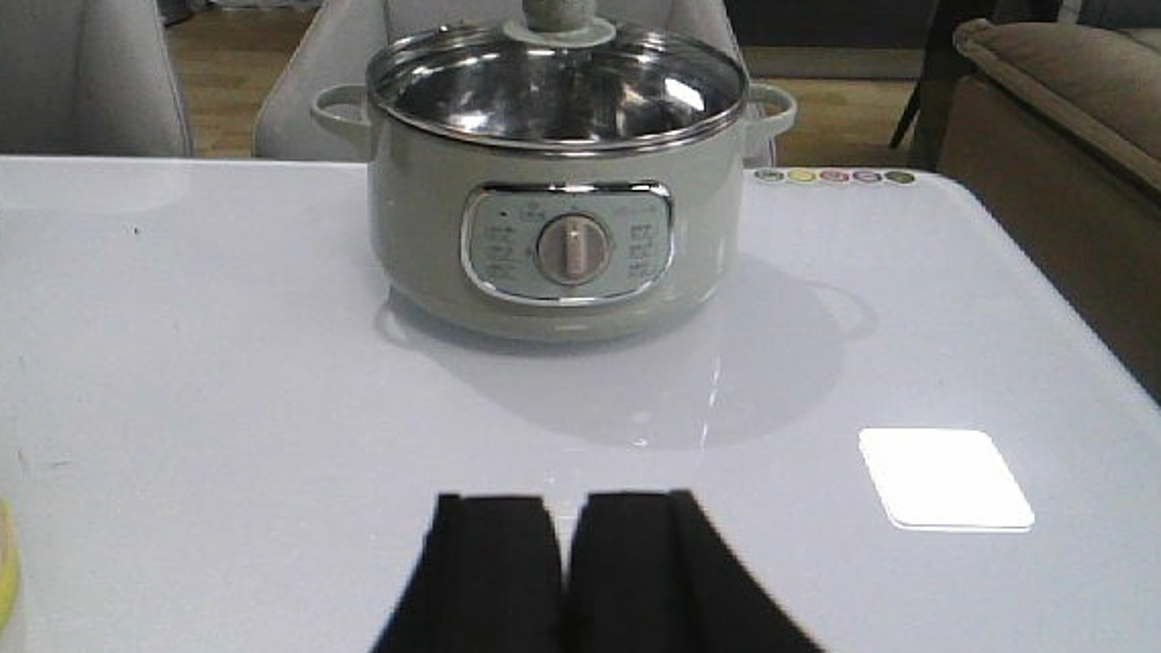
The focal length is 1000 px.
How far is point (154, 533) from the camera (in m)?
0.48
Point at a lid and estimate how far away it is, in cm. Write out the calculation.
Location: (568, 80)
Edge pixels: (370, 65), (737, 65)
Apparent size = 737 - 370 = 367 px
True size ~ 23.2 cm
Depth = focal length * true size / apparent size = 1000 * 23.2 / 367 = 63.2 cm
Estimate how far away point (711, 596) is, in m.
0.10
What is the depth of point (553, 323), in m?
0.58
